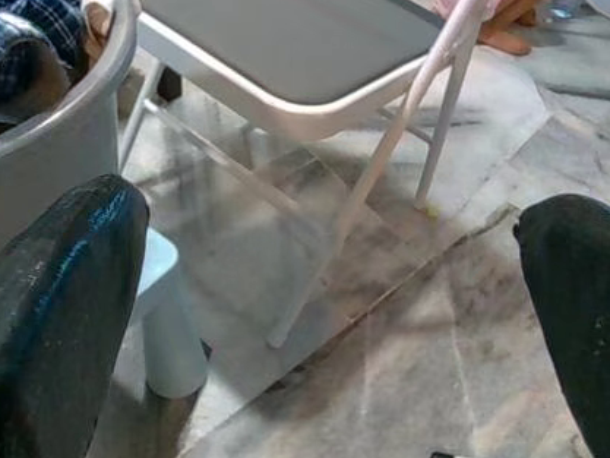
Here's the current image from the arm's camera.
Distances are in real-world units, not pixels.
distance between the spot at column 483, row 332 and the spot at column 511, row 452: 189 mm.
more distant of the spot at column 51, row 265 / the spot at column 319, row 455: The spot at column 319, row 455.
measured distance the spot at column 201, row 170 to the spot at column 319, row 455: 555 mm.
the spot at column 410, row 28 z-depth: 809 mm.
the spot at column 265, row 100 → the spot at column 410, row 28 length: 291 mm.
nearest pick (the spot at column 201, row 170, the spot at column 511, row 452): The spot at column 511, row 452.
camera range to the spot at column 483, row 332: 982 mm.
